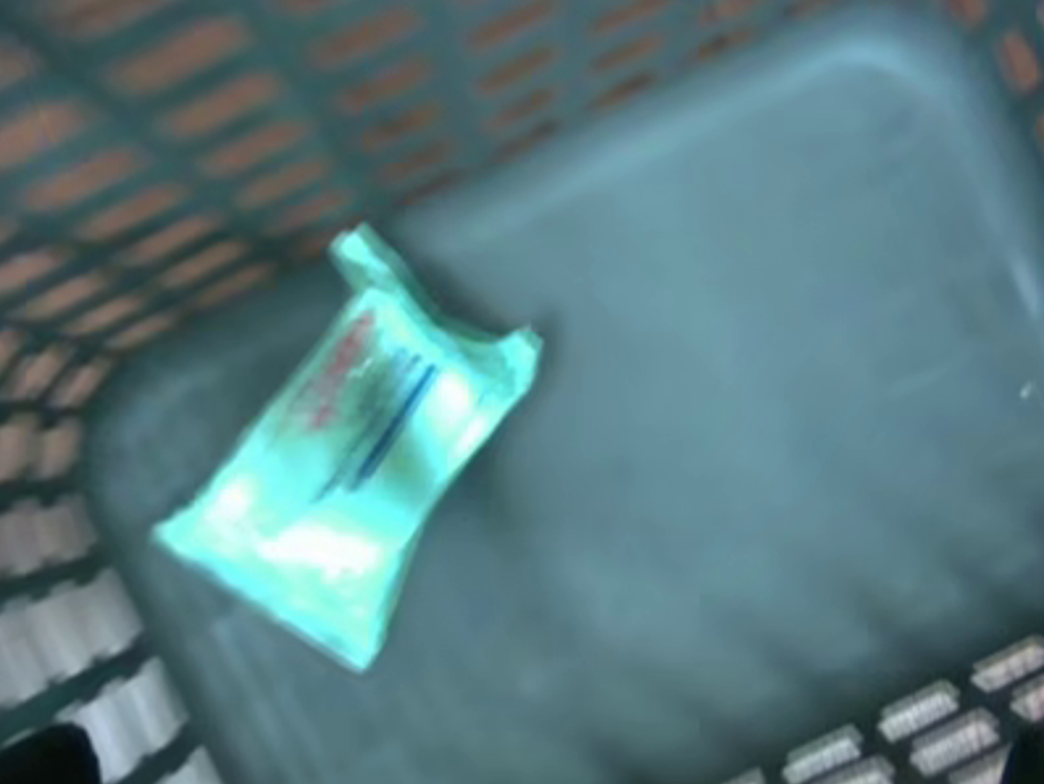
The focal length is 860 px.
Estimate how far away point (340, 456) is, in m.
0.287
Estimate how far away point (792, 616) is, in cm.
31.2
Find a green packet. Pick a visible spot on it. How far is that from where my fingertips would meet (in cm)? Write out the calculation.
Where the fingertips would meet: at (526, 770), depth ≈ 9.5 cm
Green packet: at (301, 522), depth ≈ 29.1 cm
Ahead = object depth - fingertip depth = 29.1 - 9.5 = 19.6 cm
Right of the fingertips ≈ -7.9 cm
Down from the fingertips ≈ -1.5 cm
Straight-line distance = √(ahead² + right² + down²) = √(19.6² + (-7.9)² + (-1.5)²) = 21.2 cm
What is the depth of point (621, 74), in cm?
26.7
